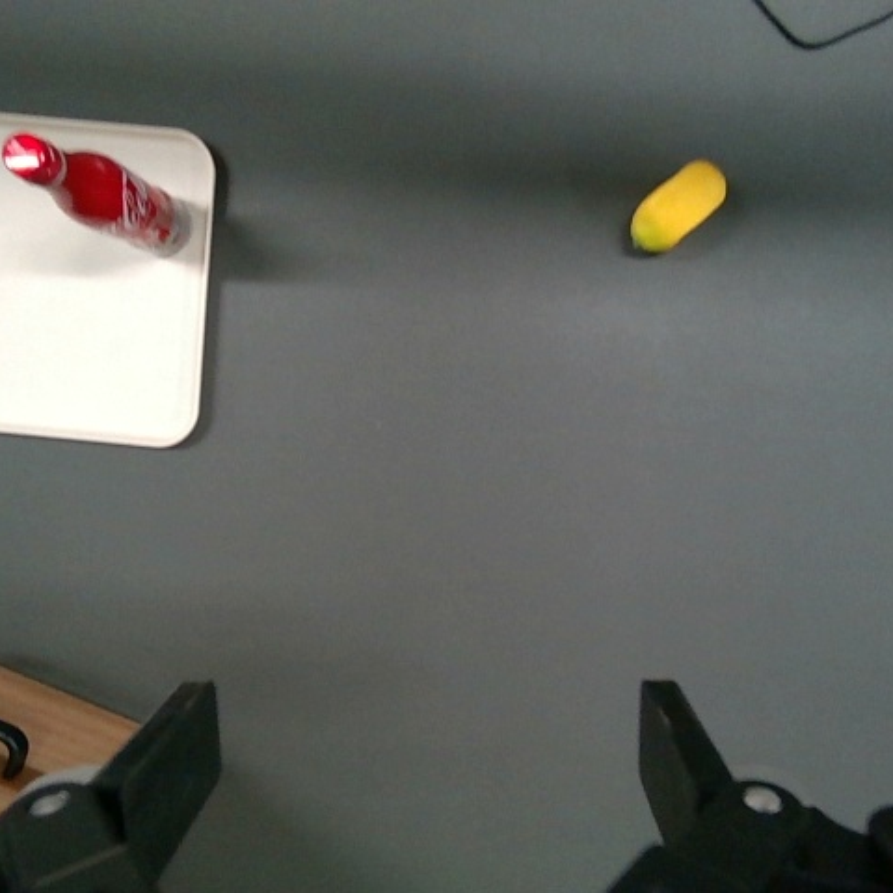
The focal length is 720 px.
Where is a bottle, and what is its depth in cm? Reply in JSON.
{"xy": [95, 190], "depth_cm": 48.0}
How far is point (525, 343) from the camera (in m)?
0.612
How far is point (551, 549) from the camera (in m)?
0.623
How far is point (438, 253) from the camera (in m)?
0.607
